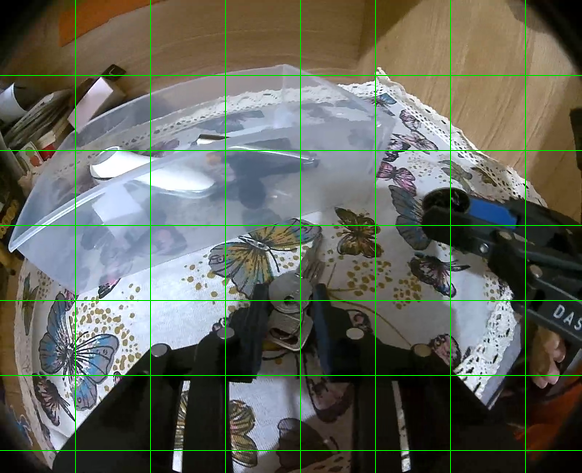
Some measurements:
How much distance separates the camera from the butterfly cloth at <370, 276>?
Depth: 13.8 centimeters.
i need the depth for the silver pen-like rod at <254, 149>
The depth is 9.8 centimeters.
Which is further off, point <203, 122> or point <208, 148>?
Point <203, 122> is the farther one.
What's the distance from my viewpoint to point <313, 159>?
Estimated at 12.1 centimeters.
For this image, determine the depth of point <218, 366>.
About 6.2 centimeters.
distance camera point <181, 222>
11.5 centimeters.
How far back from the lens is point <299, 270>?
It's 13.4 centimeters away.
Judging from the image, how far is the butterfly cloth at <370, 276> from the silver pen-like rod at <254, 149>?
10.4 centimeters or so.
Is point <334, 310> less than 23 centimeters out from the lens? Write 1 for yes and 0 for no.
1
